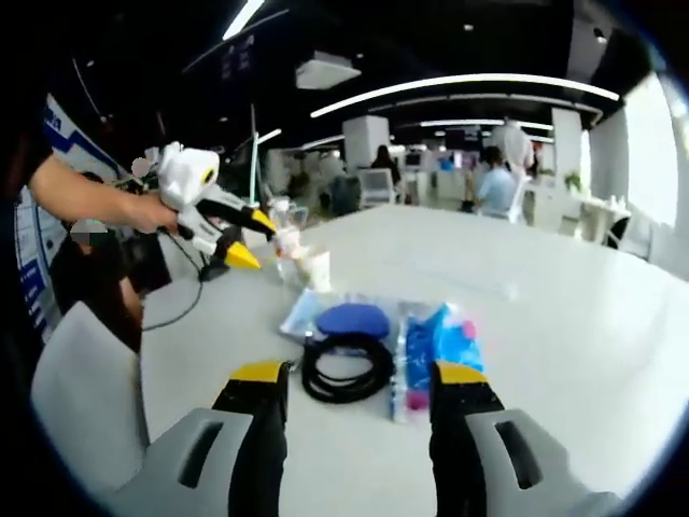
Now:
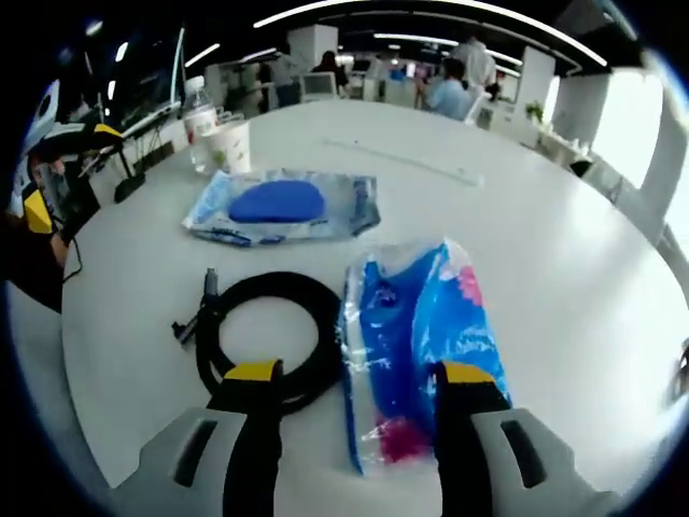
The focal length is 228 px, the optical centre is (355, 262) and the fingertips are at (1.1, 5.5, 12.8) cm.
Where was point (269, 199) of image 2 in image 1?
[348, 319]
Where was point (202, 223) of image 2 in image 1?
[297, 331]
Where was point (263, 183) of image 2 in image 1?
[342, 304]
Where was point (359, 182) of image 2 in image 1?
[415, 305]
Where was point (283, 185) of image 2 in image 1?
[358, 308]
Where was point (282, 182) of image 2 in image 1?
[357, 305]
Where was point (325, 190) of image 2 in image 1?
[389, 312]
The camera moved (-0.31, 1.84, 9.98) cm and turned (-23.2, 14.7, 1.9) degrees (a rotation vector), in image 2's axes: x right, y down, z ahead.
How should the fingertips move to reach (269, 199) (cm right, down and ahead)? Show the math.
In image 1: (348, 319)
Lens distortion: too large to triangulate
Estimated depth ≈ 22.6 cm
Right of the camera ≈ -9.2 cm
Down from the camera ≈ -6.7 cm
Offset = (right, down, depth) − fingertips = (-9.2, -6.7, 22.6) − (1.1, 5.5, 12.8) = (-10.3, -12.2, 9.8) cm
Would closing now pinch that exact spot? no
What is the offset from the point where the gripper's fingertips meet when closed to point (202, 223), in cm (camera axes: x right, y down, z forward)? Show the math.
In image 1: (297, 331)
Lens distortion: too large to triangulate
Estimated depth ≈ 20.3 cm
Right of the camera ≈ -16.4 cm
Down from the camera ≈ -4.2 cm
Offset = (right, down, depth) − fingertips = (-16.4, -4.2, 20.3) − (1.1, 5.5, 12.8) = (-17.5, -9.7, 7.5) cm
Would closing now pinch that exact spot? no
